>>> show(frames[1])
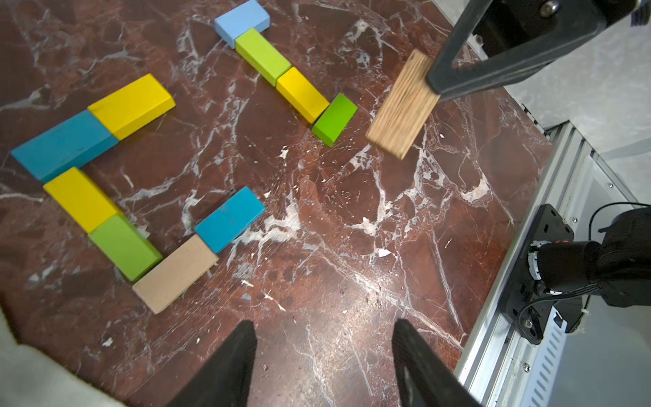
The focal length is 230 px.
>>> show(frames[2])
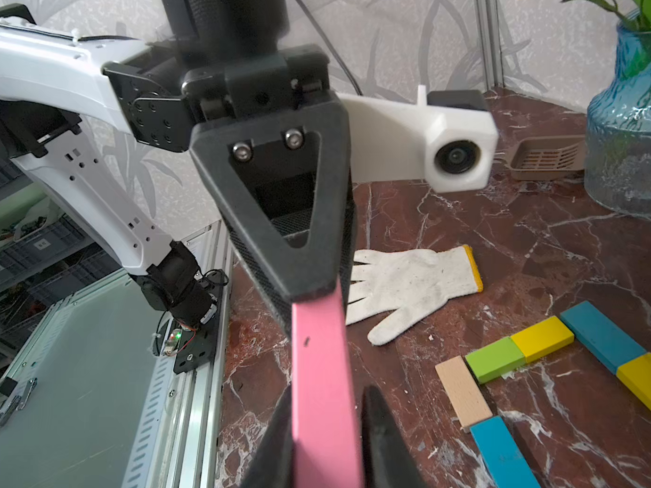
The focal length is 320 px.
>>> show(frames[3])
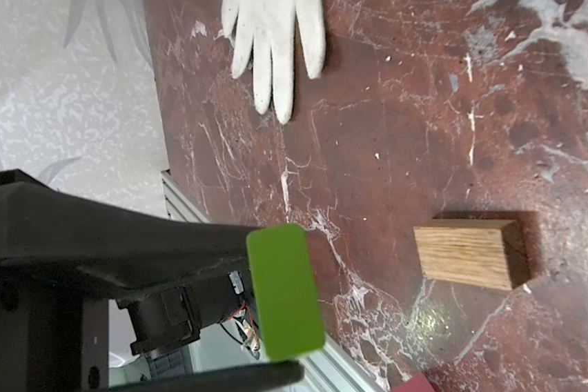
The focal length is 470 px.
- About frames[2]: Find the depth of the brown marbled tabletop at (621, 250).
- Around 36 centimeters.
